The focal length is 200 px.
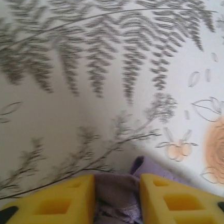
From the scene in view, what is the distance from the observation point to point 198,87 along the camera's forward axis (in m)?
0.13

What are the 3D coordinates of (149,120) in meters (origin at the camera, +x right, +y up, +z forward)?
(0.022, -0.005, 0.117)

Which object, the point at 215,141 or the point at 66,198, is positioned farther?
the point at 215,141

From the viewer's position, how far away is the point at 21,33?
93 mm

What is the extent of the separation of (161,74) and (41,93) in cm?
7.0

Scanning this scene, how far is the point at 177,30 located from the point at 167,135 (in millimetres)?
67

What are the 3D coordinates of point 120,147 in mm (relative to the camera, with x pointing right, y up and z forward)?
(4, -19, 109)

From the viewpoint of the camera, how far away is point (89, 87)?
10.4cm

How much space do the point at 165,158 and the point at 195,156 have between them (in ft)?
0.08

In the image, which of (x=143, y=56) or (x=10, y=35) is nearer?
(x=10, y=35)

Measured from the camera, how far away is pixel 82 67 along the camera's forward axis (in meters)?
0.10

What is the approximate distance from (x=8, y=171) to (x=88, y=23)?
0.08 meters

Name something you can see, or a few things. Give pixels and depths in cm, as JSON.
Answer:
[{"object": "purple cloth", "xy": [153, 167], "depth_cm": 11.2}]

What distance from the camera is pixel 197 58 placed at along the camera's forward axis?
0.13 metres

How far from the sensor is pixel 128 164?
11.0cm

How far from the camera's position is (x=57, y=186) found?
0.255 ft

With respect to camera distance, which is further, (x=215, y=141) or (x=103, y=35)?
(x=215, y=141)

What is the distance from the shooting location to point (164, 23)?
124mm
